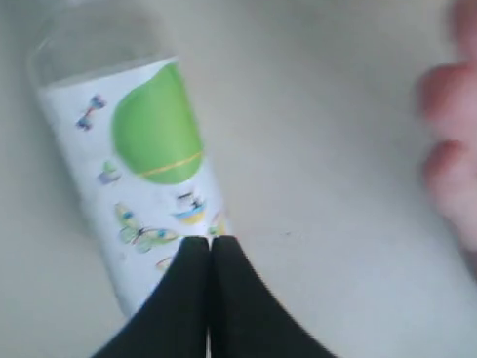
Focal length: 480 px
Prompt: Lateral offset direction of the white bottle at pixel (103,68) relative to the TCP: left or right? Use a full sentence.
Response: In the photo, the white bottle at pixel (103,68) is found to the left of the gripper.

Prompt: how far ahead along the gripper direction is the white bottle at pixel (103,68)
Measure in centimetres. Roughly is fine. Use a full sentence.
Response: The along-axis distance from the fingertips to the white bottle at pixel (103,68) works out to 9 centimetres.

